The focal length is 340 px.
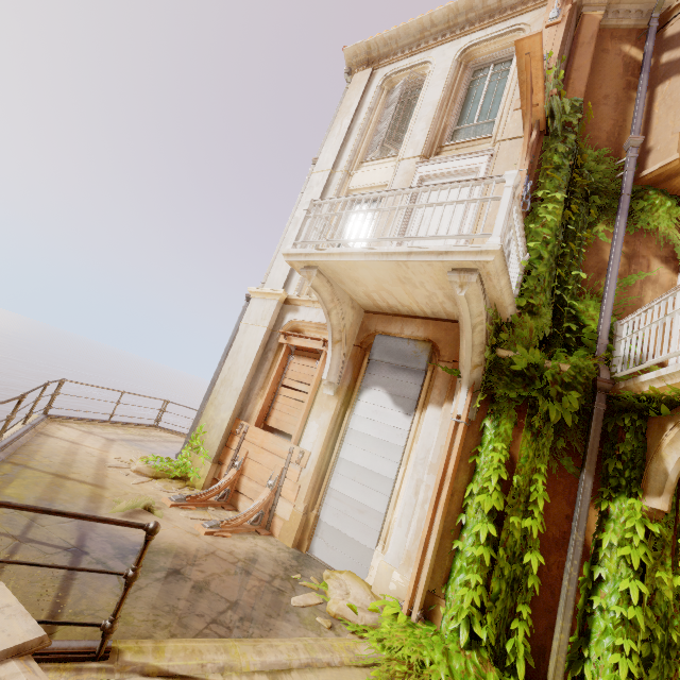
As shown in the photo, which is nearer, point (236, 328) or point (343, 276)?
point (343, 276)

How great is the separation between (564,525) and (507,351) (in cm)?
253

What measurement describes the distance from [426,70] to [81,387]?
9178 cm

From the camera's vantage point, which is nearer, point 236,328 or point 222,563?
point 222,563

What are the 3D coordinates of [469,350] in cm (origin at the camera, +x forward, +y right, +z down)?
(493, 187, 15)

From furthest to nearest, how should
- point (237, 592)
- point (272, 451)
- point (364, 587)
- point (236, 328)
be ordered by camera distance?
1. point (236, 328)
2. point (272, 451)
3. point (364, 587)
4. point (237, 592)

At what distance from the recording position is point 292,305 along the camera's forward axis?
27.1 feet

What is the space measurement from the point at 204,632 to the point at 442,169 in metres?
8.48

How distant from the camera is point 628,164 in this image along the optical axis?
5.94 m

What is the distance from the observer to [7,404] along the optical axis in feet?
140

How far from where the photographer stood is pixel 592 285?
570 centimetres

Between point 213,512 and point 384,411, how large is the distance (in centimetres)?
367

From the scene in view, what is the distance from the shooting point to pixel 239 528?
5.82m

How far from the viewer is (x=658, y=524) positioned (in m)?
4.18

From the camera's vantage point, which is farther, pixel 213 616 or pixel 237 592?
pixel 237 592

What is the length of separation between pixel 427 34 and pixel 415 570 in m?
12.5

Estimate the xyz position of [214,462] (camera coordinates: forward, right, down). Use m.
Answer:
(7.43, -2.75, 2.68)

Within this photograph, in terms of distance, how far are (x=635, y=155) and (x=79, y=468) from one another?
11.3 metres

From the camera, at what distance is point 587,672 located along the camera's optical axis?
3998 mm

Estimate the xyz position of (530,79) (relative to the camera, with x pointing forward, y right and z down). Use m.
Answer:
(5.57, 3.13, -4.28)

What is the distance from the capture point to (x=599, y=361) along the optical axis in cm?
500

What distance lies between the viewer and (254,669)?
2.99 m

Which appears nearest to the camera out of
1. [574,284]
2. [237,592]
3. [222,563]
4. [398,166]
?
[237,592]
